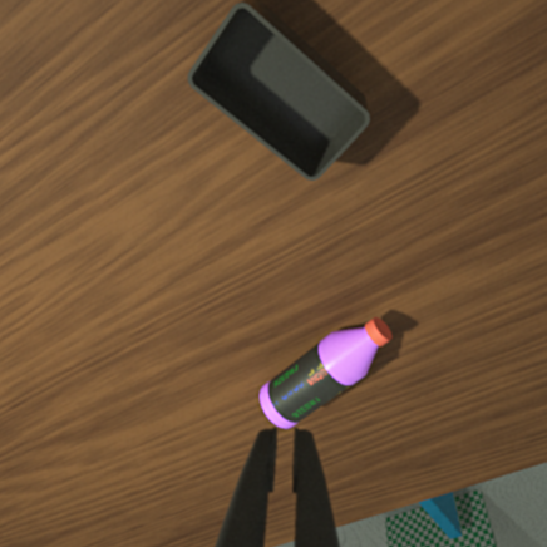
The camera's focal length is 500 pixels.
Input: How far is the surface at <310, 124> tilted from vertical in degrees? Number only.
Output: 90
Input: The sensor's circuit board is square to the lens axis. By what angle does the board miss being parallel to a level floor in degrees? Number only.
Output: 34
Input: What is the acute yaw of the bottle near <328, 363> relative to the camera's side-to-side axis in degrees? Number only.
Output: 49
